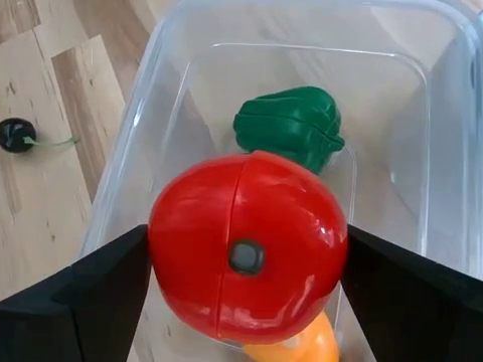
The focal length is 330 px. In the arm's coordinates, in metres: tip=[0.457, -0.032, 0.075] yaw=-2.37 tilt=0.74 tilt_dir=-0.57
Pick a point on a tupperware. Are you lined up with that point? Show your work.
Tupperware: at (393, 53)
Where the gripper would land if lowered straight down: (247, 237)
Error right in the picture ≈ 0.089 m
Error up in the picture ≈ 0.126 m
Picture right, in the arm's axes = (cos(yaw), sin(yaw)) = (cos(-2.37), sin(-2.37)) = (-0.717, -0.697)
Picture up, in the arm's axes = (-sin(yaw), cos(yaw)) = (0.697, -0.717)
Move = error right · picture right + error up · picture up = 0.089 · (-0.717, -0.697) + 0.126 · (0.697, -0.717) = (0.024, -0.152) m
Goal = tip + move = (0.457, -0.032) + (0.024, -0.152) = (0.481, -0.184) m
Length of the move = √(0.024² + (-0.152)²) = 0.154 m
Lined up (within 0.02 m)? 0.154 ≥ 0.02, so no
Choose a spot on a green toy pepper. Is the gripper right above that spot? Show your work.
Green toy pepper: at (288, 121)
Where the gripper would land if lowered straight down: (247, 237)
Error right in the picture ≈ 0.018 m
Error up in the picture ≈ 0.063 m
Picture right, in the arm's axes = (cos(yaw), sin(yaw)) = (cos(-2.37), sin(-2.37)) = (-0.717, -0.697)
Picture up, in the arm's axes = (-sin(yaw), cos(yaw)) = (0.697, -0.717)
Move = error right · picture right + error up · picture up = 0.018 · (-0.717, -0.697) + 0.063 · (0.697, -0.717) = (0.031, -0.058) m
Goal = tip + move = (0.457, -0.032) + (0.031, -0.058) = (0.488, -0.090) m
Length of the move = √(0.031² + (-0.058)²) = 0.066 m
Lined up (within 0.02 m)? 0.066 ≥ 0.02, so no
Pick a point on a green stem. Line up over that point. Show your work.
Green stem: at (73, 140)
Where the gripper would land if lowered straight down: (247, 237)
Error right in the picture ≈ -0.126 m
Error up in the picture ≈ 0.085 m
Picture right, in the arm's axes = (cos(yaw), sin(yaw)) = (cos(-2.37), sin(-2.37)) = (-0.717, -0.697)
Picture up, in the arm's axes = (-sin(yaw), cos(yaw)) = (0.697, -0.717)
Move = error right · picture right + error up · picture up = -0.126 · (-0.717, -0.697) + 0.085 · (0.697, -0.717) = (0.150, 0.027) m
Goal = tip + move = (0.457, -0.032) + (0.150, 0.027) = (0.607, -0.005) m
Length of the move = √(0.150² + 0.027²) = 0.152 m
Lined up already (within 0.02 m)? 0.152 ≥ 0.02, so no
